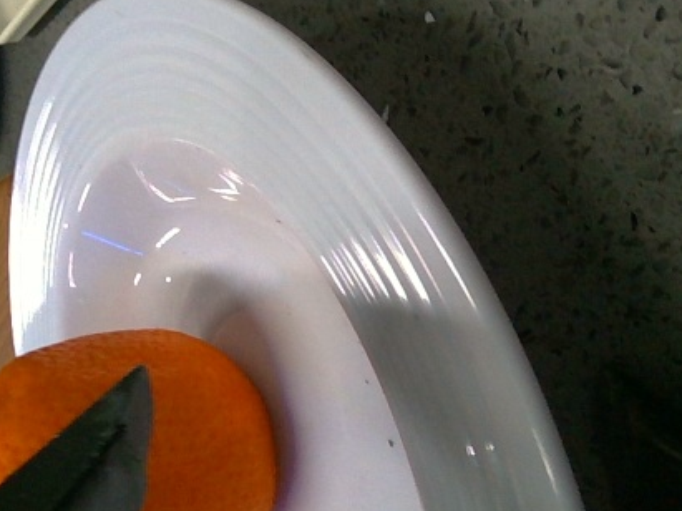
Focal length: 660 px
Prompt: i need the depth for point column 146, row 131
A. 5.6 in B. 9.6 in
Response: A

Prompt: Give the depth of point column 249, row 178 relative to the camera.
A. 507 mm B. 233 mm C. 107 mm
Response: C

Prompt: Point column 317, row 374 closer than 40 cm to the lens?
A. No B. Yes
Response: B

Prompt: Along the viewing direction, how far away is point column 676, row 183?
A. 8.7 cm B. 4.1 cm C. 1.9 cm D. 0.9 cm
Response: A

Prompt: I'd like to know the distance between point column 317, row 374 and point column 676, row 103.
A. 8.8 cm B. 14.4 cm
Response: A

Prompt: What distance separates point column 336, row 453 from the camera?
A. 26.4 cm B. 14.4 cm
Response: B

